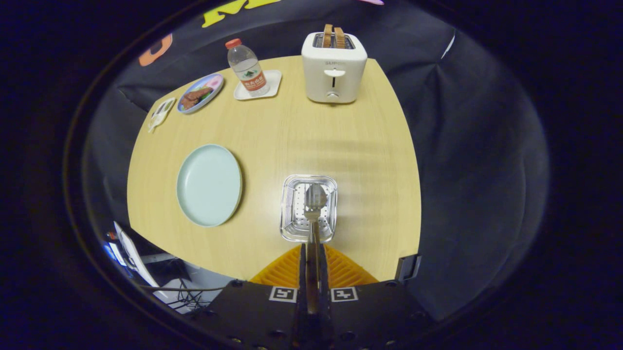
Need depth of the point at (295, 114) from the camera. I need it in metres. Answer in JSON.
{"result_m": 0.340}
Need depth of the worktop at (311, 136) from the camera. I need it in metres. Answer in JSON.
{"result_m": 0.329}
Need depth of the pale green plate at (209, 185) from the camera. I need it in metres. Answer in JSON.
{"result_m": 0.300}
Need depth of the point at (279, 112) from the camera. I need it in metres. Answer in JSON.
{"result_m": 0.343}
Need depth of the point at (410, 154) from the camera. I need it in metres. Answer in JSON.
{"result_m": 0.316}
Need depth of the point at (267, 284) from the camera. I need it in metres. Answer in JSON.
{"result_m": 0.071}
